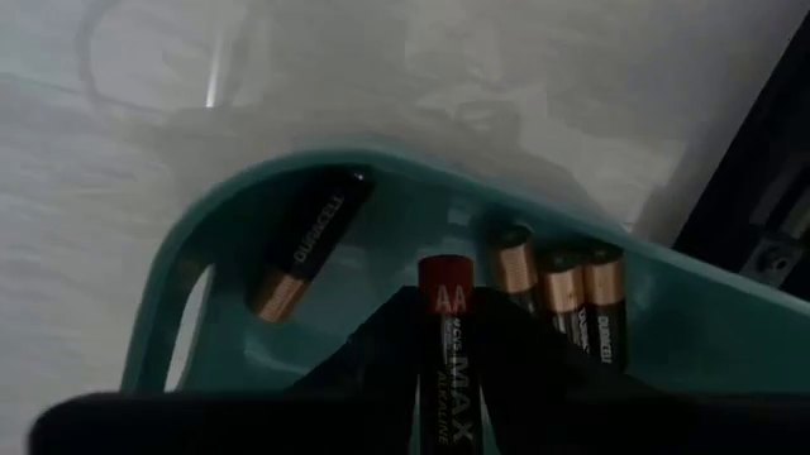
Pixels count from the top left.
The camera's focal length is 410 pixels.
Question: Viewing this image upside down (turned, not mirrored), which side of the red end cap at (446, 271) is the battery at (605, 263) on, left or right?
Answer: left

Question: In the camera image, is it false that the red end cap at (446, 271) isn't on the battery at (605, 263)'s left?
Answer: yes

